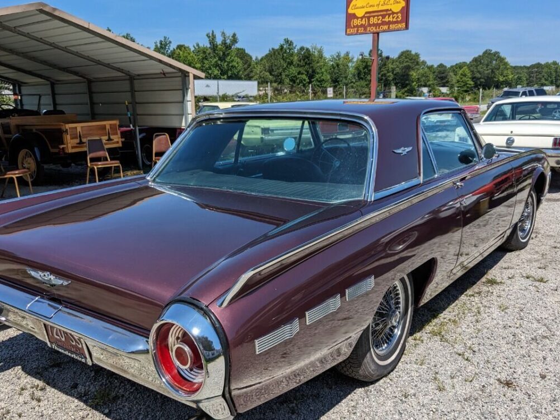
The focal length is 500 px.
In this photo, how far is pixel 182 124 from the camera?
11510 mm

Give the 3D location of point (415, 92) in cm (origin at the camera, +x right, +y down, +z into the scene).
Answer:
(1239, -1076, 4603)

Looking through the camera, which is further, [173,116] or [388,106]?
[173,116]

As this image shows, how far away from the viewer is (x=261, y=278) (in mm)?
1782

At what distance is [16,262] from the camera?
2.25 meters

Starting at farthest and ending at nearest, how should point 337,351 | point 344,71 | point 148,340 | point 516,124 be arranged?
point 344,71 → point 516,124 → point 337,351 → point 148,340

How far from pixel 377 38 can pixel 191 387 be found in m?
17.6

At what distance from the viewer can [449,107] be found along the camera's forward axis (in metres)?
3.73

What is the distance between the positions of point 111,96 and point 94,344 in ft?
40.4

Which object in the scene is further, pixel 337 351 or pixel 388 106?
pixel 388 106

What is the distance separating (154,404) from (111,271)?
3.18 feet

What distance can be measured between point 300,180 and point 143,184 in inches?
45.9

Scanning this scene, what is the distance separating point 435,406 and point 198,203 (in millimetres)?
1647

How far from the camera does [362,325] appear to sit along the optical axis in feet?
7.38

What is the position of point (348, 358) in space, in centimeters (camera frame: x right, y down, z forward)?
(35, 75, 253)

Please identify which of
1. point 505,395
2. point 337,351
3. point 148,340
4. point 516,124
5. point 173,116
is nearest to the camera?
point 148,340

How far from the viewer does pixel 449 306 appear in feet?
12.6

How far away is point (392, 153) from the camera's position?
9.34 ft

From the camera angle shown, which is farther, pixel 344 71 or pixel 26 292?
pixel 344 71

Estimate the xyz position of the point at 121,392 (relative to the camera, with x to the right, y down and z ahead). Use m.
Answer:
(-0.86, 0.99, 2.67)

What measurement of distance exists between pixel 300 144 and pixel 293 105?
28 cm

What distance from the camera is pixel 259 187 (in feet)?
9.54

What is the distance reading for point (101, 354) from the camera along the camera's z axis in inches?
77.3
